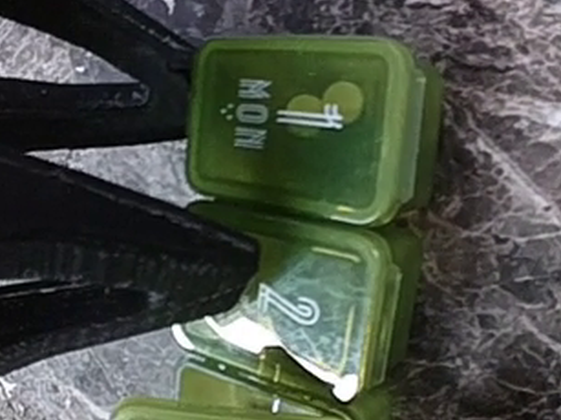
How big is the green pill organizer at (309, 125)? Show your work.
Real span ≈ 4.2 cm
Edge pixels: (191, 117), (437, 137)
Apparent span = √((437 − 191)² + (137 − 117)²) = 247 px
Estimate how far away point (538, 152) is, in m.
0.098
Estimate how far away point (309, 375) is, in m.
0.100
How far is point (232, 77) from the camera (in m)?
0.103
